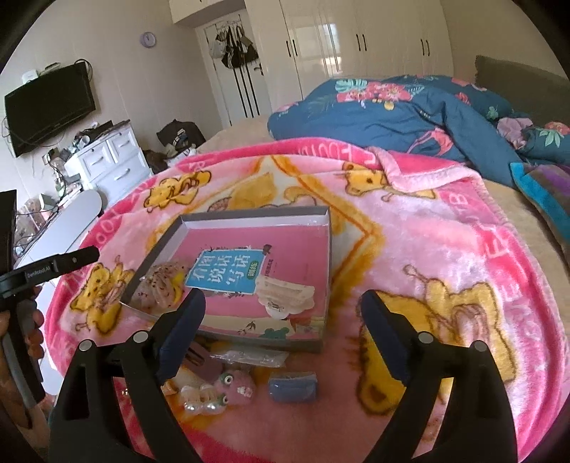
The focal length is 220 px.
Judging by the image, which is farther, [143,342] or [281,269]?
[281,269]

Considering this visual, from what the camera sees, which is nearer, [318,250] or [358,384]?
[358,384]

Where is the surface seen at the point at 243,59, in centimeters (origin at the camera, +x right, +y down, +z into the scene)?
(-56.4, -247.1, 232.7)

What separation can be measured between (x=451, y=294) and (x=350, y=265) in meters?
0.15

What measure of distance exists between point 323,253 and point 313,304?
0.299 ft

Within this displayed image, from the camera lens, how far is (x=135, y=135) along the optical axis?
1.59 metres

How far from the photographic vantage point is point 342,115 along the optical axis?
50.9 centimetres

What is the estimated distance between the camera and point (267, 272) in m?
0.31

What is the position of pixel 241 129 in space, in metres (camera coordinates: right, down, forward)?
(-0.263, -0.648, 1.232)

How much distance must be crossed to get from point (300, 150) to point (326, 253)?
14.13 inches

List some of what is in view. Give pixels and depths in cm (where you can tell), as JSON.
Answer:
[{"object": "blue rectangular clip", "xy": [292, 386], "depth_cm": 16.0}, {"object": "clear packet", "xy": [249, 358]}]

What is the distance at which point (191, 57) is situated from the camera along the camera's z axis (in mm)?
2125

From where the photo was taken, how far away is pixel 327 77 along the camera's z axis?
2.01 m

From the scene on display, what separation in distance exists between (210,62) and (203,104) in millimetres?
761

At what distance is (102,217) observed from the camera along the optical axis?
478mm

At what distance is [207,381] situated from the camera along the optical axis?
18.0 centimetres

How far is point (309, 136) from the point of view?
566mm

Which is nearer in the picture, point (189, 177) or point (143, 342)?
point (143, 342)
